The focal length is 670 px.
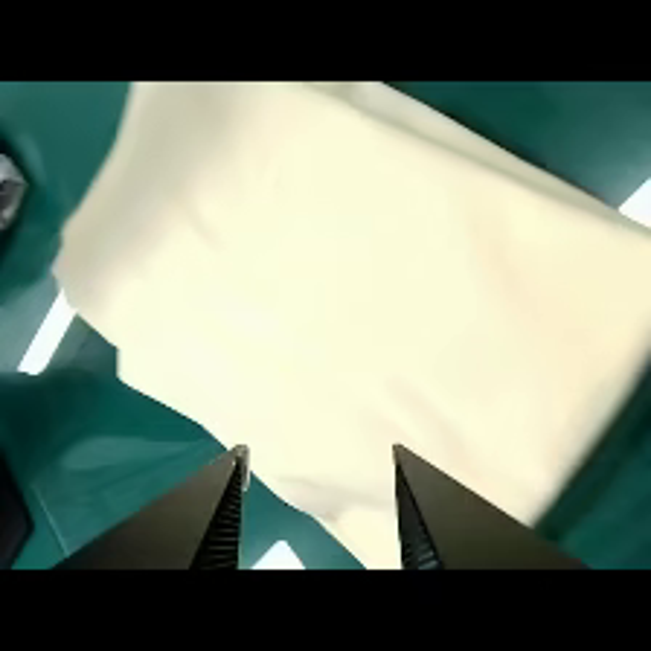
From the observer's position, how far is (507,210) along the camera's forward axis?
0.744 ft

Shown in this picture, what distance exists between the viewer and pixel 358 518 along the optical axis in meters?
0.284

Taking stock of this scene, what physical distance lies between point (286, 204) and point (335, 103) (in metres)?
0.046

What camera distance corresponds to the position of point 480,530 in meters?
0.138

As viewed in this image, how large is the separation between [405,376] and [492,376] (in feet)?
0.115

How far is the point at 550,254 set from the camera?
21.8 centimetres

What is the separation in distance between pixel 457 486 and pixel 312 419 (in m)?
0.132

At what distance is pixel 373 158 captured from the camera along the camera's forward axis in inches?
10.21

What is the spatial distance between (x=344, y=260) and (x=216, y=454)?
13.4cm

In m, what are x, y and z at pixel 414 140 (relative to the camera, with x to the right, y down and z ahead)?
(0.049, -0.082, 0.248)

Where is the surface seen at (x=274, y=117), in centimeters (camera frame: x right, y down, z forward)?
(-0.3, -10.7, 29.1)

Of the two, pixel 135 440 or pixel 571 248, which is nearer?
pixel 571 248

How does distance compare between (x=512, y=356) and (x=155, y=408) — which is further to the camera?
(x=155, y=408)

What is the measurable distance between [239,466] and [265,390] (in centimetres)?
12.3

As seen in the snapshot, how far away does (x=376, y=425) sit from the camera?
26.8cm

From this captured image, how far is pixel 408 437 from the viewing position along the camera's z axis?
260 mm

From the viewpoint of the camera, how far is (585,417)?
0.712 ft

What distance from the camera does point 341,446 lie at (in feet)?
0.927

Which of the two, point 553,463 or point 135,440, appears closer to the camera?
point 553,463

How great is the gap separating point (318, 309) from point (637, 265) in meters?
0.122

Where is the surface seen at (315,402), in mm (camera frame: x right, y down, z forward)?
(14, 18, 289)
